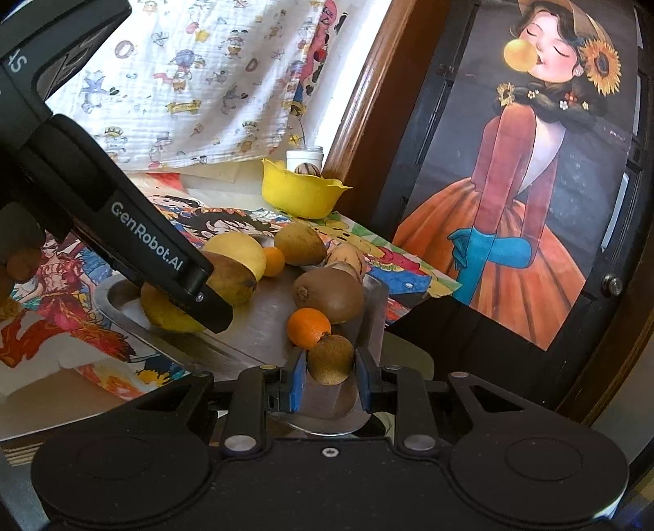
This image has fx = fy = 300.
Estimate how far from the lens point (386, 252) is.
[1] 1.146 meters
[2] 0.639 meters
[2]
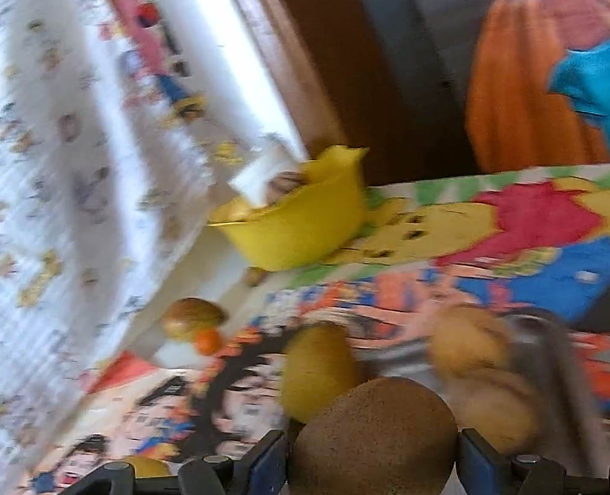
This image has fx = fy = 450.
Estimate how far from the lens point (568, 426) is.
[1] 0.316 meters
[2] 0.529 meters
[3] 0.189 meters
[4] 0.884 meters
[3]
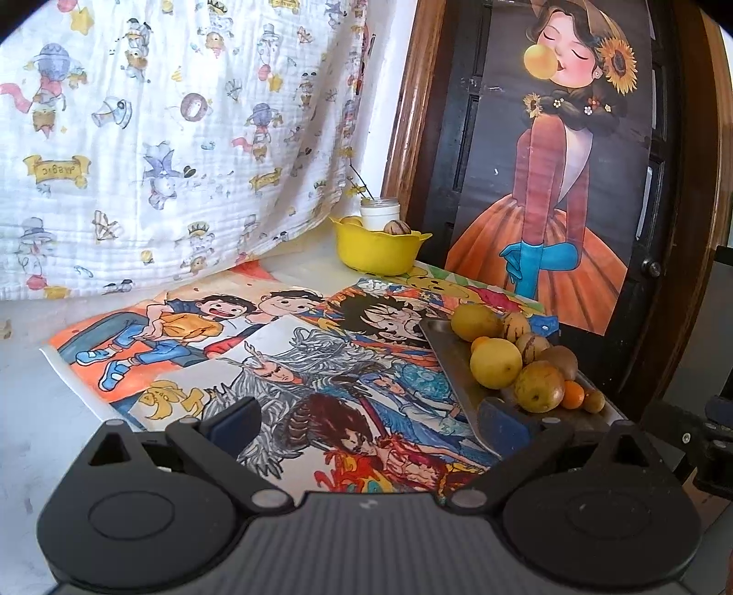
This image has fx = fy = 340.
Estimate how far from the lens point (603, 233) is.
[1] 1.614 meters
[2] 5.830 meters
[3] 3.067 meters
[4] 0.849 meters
[4]
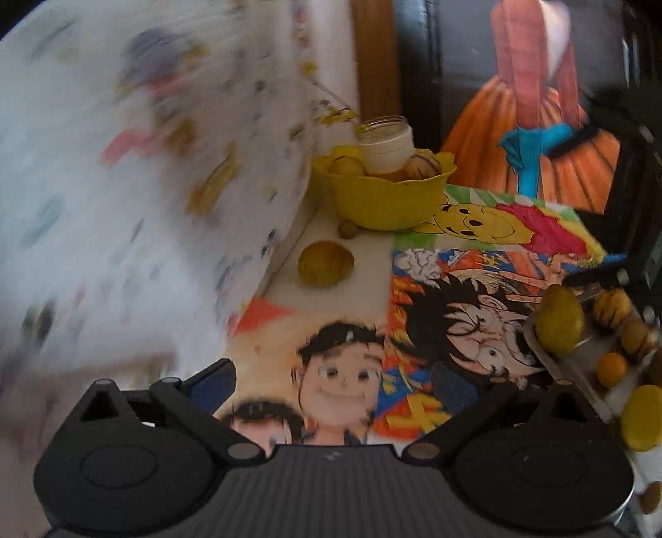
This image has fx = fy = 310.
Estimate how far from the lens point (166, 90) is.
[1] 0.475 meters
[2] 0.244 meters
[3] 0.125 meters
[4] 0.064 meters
[3]
